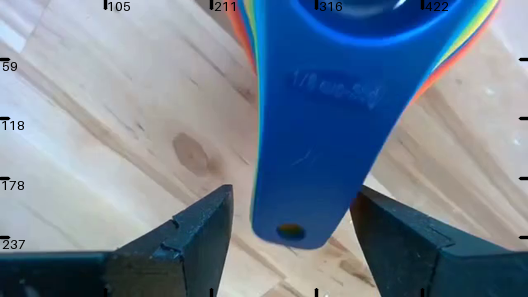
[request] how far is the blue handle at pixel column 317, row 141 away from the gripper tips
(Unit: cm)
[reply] 3.4cm
